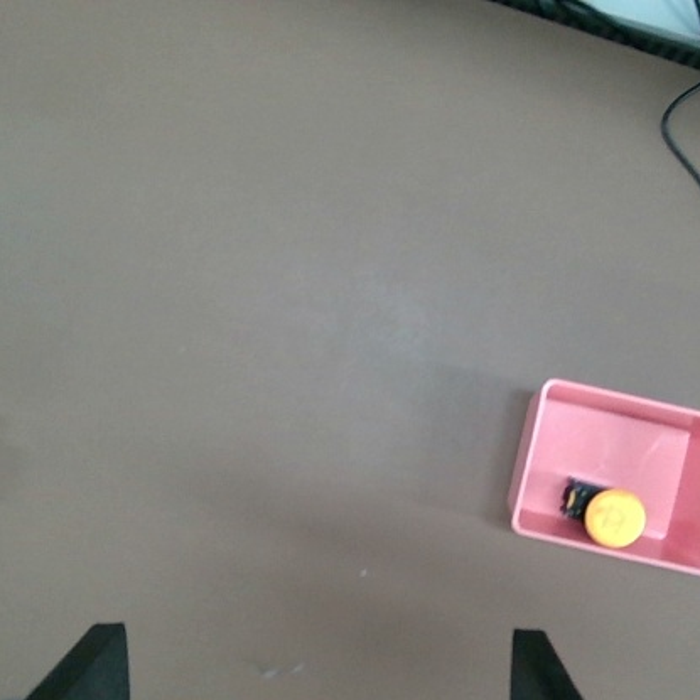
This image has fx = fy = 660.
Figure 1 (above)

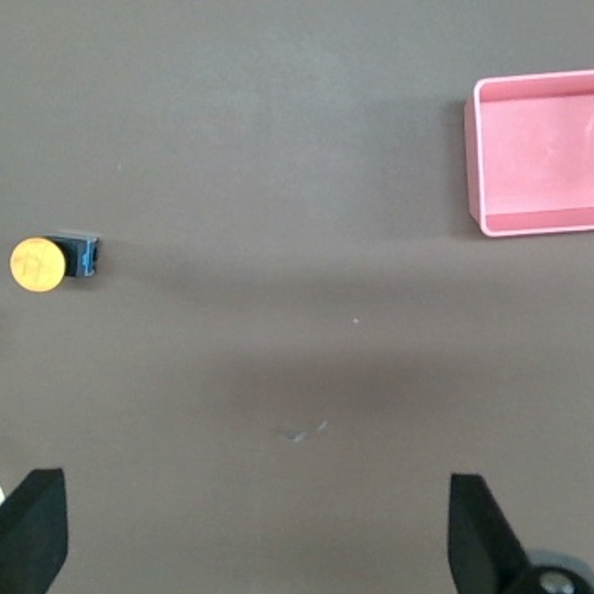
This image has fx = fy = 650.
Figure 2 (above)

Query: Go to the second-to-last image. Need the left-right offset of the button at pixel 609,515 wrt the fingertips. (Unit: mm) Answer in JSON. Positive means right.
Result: {"right_mm": 174}
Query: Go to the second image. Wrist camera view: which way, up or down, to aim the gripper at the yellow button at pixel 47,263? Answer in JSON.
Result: {"result": "up"}
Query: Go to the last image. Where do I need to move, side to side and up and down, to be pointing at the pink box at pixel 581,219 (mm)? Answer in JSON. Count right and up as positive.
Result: {"right_mm": 221, "up_mm": 47}
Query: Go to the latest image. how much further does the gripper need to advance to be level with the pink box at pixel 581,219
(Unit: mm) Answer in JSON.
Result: {"result_mm": 331}
